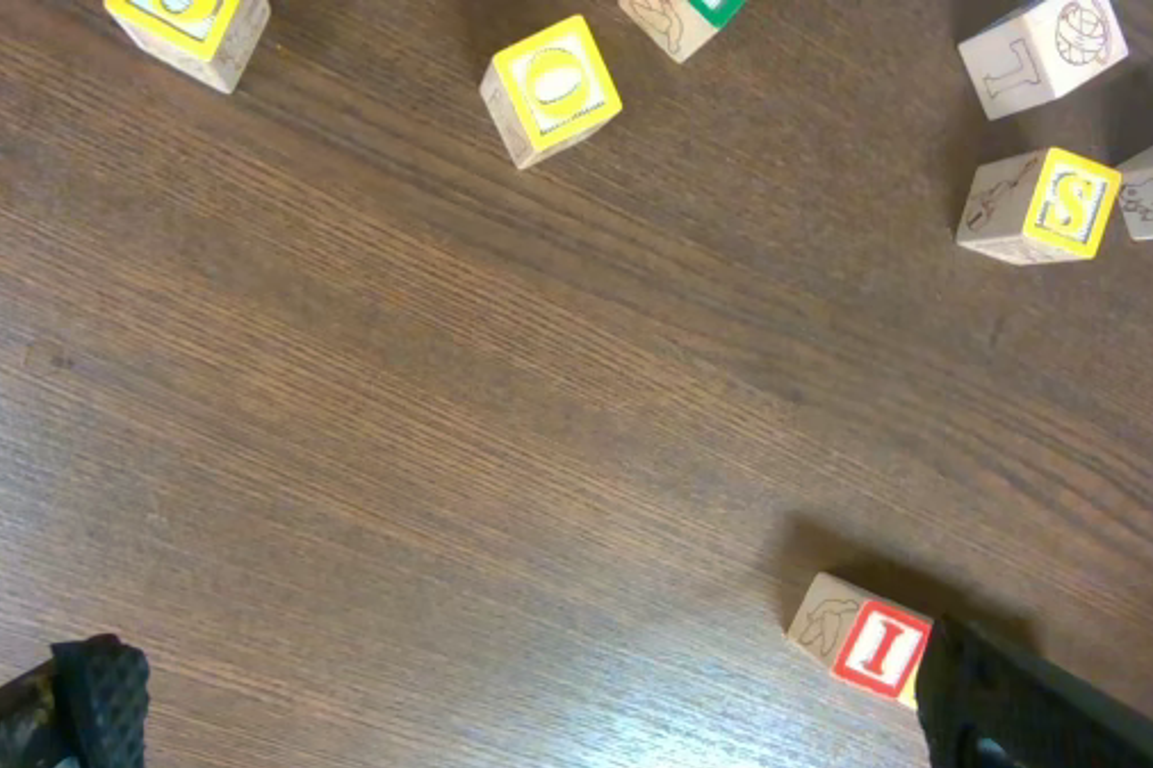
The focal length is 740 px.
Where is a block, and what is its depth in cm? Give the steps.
Pixel: (550, 94)
Edges: (492, 120), (604, 64)
Apparent size = √((604 − 492)² + (120 − 64)²) = 125 px
True size ≈ 3.9 cm
Depth = focal length × true size / apparent size = 740 × 3.9 / 125 = 23.1 cm
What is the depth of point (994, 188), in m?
0.266
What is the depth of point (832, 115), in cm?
26.6
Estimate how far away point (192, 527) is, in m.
0.244
